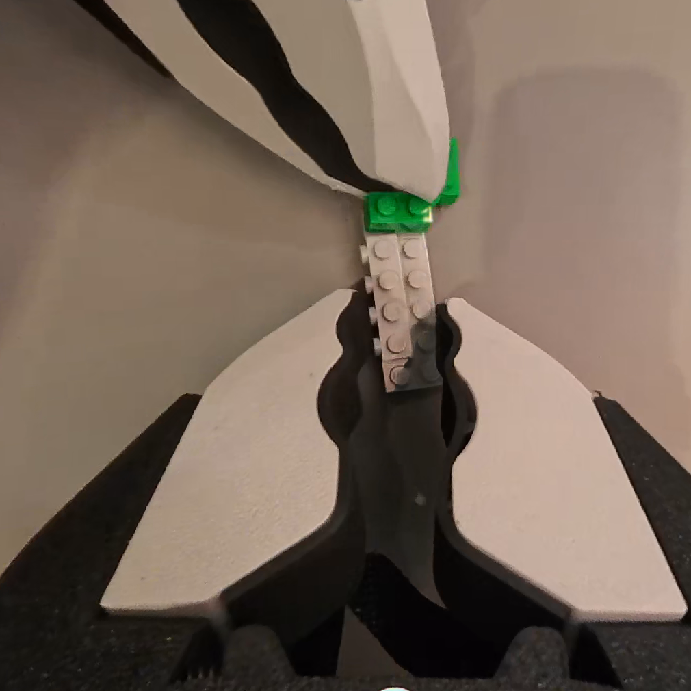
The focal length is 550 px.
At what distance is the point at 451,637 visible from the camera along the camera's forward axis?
0.140 m

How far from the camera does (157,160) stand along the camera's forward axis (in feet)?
0.532

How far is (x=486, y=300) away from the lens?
0.472 ft

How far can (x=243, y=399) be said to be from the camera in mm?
96

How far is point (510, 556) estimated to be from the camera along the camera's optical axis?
0.219ft

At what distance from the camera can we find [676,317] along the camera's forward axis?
0.134 m

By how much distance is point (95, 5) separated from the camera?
0.125 metres

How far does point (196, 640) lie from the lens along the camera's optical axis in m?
0.062

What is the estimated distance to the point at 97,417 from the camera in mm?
161

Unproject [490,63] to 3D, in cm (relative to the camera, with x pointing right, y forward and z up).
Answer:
(4.1, 14.6, 7.7)

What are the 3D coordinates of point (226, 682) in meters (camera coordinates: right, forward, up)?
(-0.011, 0.054, -0.032)
